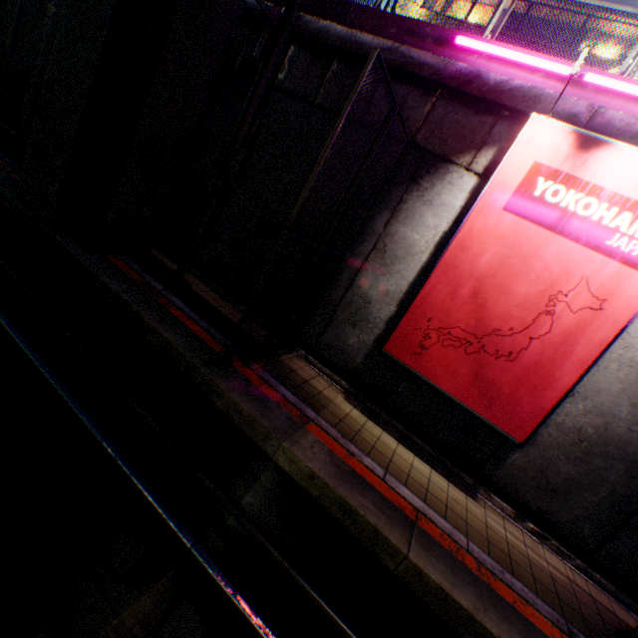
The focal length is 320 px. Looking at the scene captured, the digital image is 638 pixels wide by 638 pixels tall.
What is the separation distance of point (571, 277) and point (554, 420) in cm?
246

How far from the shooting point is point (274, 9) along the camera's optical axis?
5316 millimetres

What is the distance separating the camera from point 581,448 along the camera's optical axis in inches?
208

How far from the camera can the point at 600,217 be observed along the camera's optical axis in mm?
4539

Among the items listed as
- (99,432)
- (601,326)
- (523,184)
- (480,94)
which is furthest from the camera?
(480,94)

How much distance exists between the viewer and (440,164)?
597 cm

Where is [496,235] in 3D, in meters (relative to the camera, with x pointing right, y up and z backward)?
(2.83, 1.33, -5.08)

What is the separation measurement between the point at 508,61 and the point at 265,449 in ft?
25.6

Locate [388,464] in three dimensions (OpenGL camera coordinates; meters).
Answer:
(1.14, -2.38, -5.23)

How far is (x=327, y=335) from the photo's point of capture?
23.3ft

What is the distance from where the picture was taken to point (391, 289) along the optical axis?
21.3ft

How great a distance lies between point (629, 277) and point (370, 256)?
3991mm

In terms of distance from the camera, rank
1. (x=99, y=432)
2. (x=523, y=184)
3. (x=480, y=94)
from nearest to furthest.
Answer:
1. (x=99, y=432)
2. (x=523, y=184)
3. (x=480, y=94)

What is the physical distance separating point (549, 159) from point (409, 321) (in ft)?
10.4

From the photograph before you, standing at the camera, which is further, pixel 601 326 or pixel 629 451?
pixel 629 451

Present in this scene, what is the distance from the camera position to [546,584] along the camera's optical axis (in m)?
4.56

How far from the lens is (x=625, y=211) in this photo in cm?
443

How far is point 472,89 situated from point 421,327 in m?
4.22

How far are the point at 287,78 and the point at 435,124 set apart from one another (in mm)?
3586

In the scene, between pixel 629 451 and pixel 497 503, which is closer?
pixel 629 451

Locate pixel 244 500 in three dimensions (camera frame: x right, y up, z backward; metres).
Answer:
(-1.04, -2.55, -4.47)

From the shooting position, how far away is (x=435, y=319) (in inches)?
217

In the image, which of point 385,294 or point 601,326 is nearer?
point 601,326
